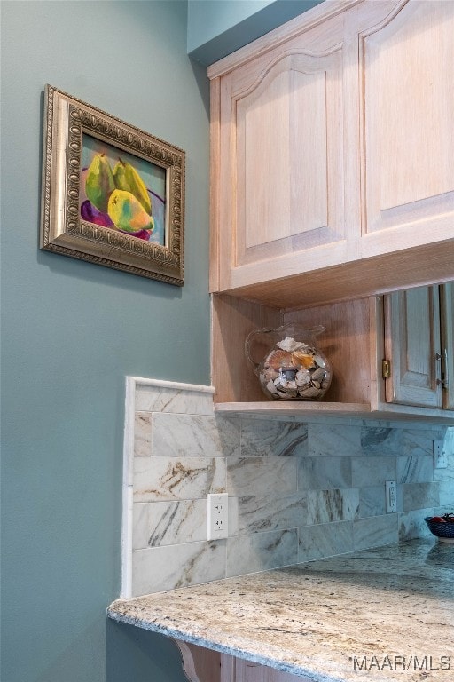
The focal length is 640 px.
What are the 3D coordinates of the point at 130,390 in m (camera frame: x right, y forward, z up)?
(-0.22, 1.46, -0.11)

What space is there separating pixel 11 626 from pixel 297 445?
97 cm

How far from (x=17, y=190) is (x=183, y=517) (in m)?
0.84

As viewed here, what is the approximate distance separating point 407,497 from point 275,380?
118 centimetres

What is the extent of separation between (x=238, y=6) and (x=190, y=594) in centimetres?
144

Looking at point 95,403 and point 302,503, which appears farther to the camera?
point 302,503

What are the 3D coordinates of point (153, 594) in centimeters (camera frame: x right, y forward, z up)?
(-17, 145, -58)

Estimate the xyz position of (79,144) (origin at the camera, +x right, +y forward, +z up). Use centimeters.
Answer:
(-33, 140, 43)

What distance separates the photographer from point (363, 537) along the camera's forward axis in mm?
2199

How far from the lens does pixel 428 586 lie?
1.59 meters

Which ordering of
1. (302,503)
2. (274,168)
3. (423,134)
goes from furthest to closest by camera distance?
1. (302,503)
2. (274,168)
3. (423,134)

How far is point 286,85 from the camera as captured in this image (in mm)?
1604

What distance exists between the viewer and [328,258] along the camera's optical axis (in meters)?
1.47

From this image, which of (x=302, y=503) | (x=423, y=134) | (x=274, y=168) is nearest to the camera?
(x=423, y=134)

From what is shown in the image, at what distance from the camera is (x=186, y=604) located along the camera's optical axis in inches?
53.8

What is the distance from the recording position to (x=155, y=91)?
1628 millimetres

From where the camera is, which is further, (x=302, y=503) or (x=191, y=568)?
(x=302, y=503)

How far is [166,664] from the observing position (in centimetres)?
150

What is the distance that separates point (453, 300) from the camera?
2221 millimetres

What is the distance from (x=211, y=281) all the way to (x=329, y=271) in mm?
353

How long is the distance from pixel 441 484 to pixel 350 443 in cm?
84

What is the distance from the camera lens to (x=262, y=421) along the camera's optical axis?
5.91 ft
